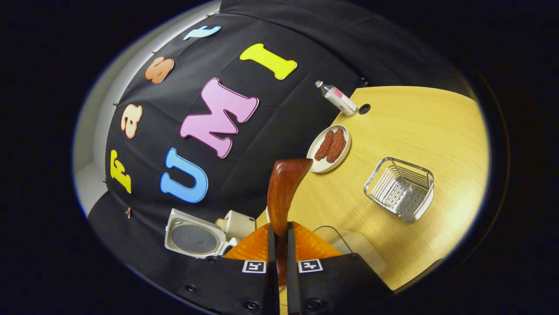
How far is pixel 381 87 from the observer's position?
340 millimetres

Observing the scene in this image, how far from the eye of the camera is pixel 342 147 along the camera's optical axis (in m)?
0.409

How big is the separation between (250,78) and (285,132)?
0.354 metres

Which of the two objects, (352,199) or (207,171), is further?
(207,171)

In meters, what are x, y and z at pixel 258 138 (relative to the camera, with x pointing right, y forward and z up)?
(-0.107, 0.650, 0.112)

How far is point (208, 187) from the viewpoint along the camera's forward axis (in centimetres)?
68.7

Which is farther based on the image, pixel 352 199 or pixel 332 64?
pixel 332 64

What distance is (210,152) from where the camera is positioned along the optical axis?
2.083ft

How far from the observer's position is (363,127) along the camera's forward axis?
37.5cm

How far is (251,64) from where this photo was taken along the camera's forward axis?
0.520 meters

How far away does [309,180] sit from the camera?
49.7 cm

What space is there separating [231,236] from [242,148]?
46.8 cm

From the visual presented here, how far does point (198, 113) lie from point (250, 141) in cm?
31.4

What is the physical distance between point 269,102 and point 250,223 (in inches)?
26.94

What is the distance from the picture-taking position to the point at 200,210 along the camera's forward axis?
0.717m

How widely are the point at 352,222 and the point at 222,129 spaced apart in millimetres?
652

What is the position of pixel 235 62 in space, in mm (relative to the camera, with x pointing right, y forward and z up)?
(-229, 502, 552)

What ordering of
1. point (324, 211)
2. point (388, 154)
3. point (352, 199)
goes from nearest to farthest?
point (388, 154) < point (352, 199) < point (324, 211)

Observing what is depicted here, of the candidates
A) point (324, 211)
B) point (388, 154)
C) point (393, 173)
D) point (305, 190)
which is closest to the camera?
point (393, 173)

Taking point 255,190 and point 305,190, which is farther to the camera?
point 255,190

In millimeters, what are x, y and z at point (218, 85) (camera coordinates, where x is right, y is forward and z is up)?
(-304, 534, 407)

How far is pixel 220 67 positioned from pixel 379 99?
71.9cm

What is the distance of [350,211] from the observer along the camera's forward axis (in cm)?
27.5
